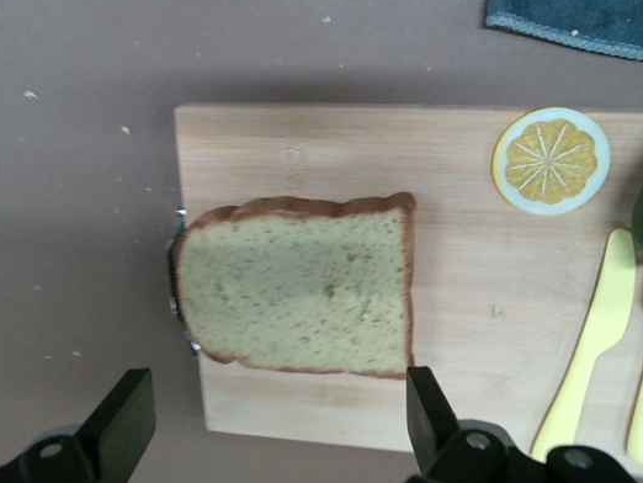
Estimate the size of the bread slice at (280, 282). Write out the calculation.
Physical size ~ 14.0 cm
Opposite edges: (176, 280), (410, 285)
Size in pixels = sqrt((410 - 176)**2 + (285 - 280)**2) = 234 px
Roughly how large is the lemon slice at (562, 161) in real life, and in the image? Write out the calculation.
Physical size ~ 5.9 cm
Opposite edges: (493, 161), (609, 161)
Size in pixels = 609 - 493 = 116 px
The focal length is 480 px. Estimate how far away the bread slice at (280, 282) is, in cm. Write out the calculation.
Depth = focal length * physical size / size in pixels = 480 * 14.0 / 234 = 28.7 cm
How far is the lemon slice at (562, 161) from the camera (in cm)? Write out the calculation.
Depth = focal length * physical size / size in pixels = 480 * 5.9 / 116 = 24.4 cm
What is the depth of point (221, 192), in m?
0.288
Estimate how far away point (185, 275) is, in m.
0.288
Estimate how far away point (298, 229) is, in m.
0.270
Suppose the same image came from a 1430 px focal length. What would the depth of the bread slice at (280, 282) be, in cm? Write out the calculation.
Depth = focal length * physical size / size in pixels = 1430 * 14.0 / 234 = 85.6 cm
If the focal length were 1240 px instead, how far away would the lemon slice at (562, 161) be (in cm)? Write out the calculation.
Depth = focal length * physical size / size in pixels = 1240 * 5.9 / 116 = 63.1 cm
